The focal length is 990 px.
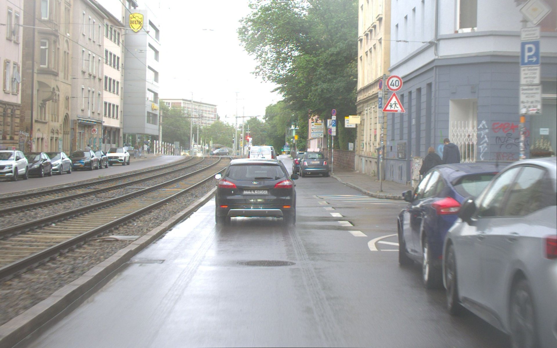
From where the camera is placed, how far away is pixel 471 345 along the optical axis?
8.45m

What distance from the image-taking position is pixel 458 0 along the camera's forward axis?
113ft

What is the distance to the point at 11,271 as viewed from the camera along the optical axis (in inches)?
517

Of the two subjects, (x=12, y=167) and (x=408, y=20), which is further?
(x=12, y=167)

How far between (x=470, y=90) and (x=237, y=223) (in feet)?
45.2

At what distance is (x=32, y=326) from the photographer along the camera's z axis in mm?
8598

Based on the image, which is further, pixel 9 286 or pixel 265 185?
pixel 265 185

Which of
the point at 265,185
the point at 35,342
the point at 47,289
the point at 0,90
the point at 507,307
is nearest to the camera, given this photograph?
the point at 507,307

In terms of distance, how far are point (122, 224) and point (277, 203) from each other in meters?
3.72

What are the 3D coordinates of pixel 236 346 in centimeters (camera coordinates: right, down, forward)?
(-33, 146, 827)

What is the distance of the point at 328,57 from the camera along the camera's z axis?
72.4 metres

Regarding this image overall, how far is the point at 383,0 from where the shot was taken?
5708cm

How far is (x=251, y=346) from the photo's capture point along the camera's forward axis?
8.24 metres

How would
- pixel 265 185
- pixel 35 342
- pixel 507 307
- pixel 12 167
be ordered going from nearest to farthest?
pixel 507 307, pixel 35 342, pixel 265 185, pixel 12 167

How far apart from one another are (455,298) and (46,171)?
162 feet

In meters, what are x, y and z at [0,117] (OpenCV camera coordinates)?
(-16.88, -3.25, 60.75)

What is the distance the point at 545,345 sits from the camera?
6.45 metres

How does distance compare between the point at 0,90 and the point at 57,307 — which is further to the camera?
the point at 0,90

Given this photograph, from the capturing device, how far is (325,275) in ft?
44.0

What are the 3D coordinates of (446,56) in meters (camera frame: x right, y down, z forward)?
(5.95, -3.98, 34.81)

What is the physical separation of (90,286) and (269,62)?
6505 cm

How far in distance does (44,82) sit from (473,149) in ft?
145

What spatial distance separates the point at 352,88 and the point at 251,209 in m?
46.3
